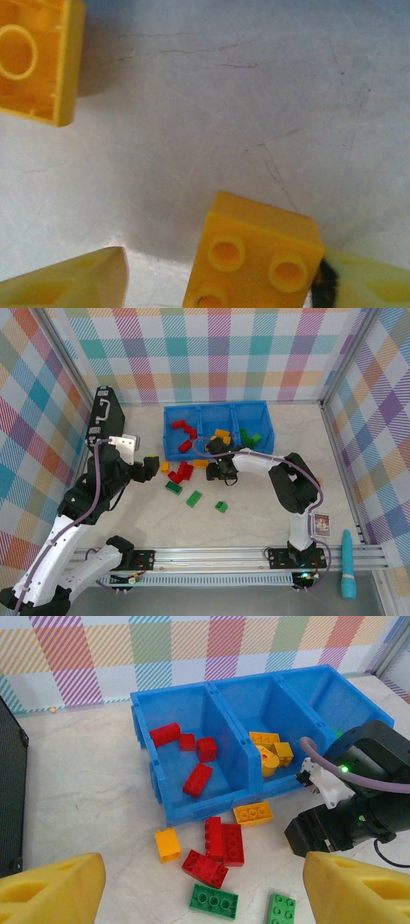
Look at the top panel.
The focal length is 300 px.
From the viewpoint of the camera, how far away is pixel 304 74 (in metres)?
0.083

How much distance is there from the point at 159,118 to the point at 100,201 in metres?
0.037

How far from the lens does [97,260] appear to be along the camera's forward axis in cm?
8.1

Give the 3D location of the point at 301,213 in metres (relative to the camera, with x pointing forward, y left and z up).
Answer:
(0.092, -0.030, -0.019)

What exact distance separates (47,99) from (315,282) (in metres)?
0.092

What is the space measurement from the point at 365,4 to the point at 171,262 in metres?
0.099

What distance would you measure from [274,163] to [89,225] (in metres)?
0.069

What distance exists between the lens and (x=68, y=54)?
2.86 inches

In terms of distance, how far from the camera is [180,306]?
10.7 centimetres

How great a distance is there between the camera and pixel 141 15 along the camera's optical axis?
8.8cm

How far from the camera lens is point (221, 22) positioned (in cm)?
8.5

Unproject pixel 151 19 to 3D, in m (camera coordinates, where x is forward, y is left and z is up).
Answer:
(0.088, 0.016, 0.040)

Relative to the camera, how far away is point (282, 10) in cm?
8.1

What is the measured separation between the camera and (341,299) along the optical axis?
0.225 feet

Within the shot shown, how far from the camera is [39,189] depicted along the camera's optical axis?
0.108m

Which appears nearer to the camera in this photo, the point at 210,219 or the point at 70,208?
the point at 210,219

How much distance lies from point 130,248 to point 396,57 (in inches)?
4.04

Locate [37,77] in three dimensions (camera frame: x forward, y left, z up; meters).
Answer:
(0.076, 0.043, 0.020)

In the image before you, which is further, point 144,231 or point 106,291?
point 144,231

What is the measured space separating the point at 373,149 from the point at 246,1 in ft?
0.183

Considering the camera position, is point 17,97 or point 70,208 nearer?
point 17,97
